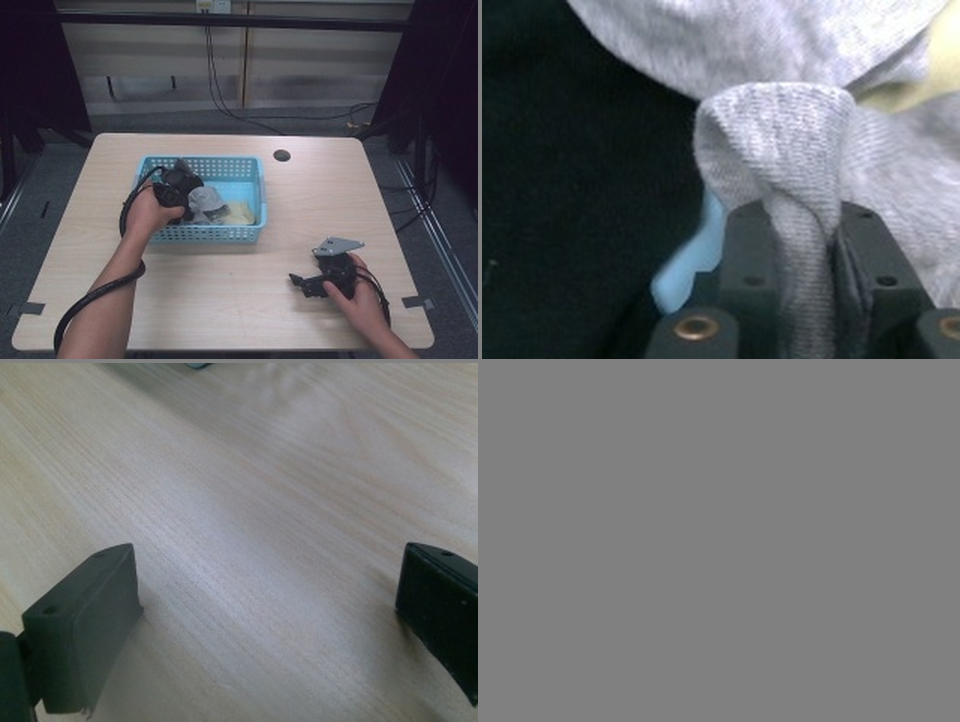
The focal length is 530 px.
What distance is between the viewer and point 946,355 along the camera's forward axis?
6.3cm

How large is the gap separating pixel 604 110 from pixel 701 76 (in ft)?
0.123

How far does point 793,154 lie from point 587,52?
6.3cm

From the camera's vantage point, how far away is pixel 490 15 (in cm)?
12.5

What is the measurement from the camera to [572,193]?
13.2cm

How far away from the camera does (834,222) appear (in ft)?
0.318

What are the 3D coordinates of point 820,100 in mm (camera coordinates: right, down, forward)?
(18, -14, 95)

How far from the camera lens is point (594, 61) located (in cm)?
13.1

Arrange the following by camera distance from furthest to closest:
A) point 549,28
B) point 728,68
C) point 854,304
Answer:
1. point 549,28
2. point 728,68
3. point 854,304

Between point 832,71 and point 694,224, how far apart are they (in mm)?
57

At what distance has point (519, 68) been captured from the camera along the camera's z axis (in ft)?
0.418

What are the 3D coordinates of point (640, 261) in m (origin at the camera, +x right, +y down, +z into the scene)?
(-0.020, 0.021, 0.136)

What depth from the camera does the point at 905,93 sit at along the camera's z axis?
140mm

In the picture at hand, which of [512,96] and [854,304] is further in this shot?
[512,96]

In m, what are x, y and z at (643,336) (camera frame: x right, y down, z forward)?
(-0.020, 0.041, 0.136)

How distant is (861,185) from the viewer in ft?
0.374

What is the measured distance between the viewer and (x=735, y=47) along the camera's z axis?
11.3cm

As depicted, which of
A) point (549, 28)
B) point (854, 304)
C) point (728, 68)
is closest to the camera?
point (854, 304)

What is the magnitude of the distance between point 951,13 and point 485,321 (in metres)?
0.146

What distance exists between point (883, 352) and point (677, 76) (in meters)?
0.068

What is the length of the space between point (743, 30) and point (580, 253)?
66 millimetres

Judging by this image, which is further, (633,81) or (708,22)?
(633,81)

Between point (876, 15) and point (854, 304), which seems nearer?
point (854, 304)
